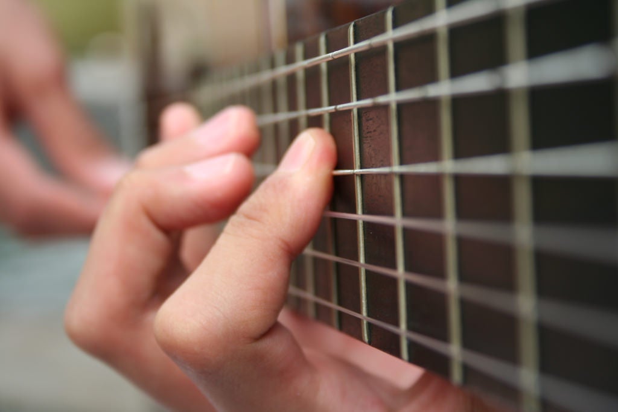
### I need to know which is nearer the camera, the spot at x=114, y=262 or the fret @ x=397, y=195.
The fret @ x=397, y=195

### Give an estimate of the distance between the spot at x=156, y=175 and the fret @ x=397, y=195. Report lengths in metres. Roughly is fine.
0.06 meters

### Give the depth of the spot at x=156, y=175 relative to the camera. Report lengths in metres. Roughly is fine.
0.17 meters

